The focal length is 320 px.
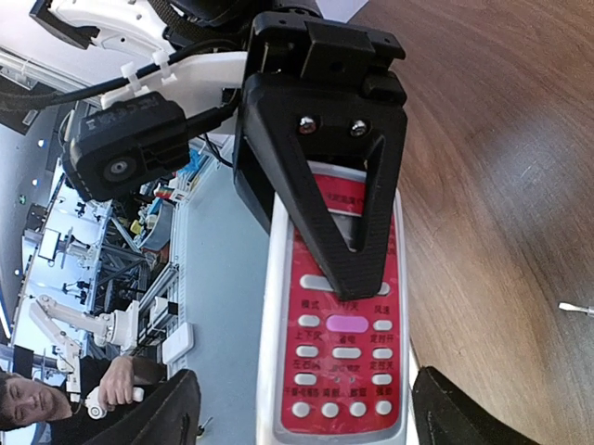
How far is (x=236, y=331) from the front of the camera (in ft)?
1.484

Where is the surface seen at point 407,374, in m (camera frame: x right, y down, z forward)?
(0.036, 0.053, 0.095)

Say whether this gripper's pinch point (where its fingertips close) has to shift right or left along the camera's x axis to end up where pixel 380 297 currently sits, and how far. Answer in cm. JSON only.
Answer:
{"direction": "right", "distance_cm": 2.6}

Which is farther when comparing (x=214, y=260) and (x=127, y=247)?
(x=127, y=247)

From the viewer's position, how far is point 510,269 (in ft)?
0.666

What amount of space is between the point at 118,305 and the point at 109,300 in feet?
0.316

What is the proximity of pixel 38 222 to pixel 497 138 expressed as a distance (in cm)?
406.2

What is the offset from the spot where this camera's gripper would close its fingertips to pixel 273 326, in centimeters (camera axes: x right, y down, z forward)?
(-1.0, -2.2, 0.2)

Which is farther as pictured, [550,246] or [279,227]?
[550,246]

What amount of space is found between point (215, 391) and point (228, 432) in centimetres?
7.7

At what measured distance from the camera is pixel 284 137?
105 millimetres

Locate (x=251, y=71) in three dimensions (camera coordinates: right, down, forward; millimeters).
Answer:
(-20, -60, 117)

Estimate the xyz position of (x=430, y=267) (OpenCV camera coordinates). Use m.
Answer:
(0.113, 0.041, 0.260)

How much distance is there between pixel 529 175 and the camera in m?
0.209

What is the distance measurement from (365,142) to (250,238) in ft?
1.314

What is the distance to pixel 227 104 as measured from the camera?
129 mm

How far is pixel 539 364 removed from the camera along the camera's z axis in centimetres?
16.1

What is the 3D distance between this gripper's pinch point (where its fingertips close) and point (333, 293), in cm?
3.3

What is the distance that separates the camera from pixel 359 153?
125 millimetres

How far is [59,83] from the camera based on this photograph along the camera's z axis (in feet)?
1.638

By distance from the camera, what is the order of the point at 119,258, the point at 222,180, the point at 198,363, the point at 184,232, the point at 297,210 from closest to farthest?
the point at 297,210 < the point at 198,363 < the point at 222,180 < the point at 184,232 < the point at 119,258

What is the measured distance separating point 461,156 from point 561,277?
144mm

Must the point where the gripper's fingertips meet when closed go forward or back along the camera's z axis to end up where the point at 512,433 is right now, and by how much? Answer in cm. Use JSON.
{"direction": "back", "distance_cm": 4.3}

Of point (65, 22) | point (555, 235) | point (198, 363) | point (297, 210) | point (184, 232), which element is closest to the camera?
point (297, 210)

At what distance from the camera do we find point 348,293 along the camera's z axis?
0.326 ft

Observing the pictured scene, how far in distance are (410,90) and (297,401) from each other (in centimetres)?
35.4
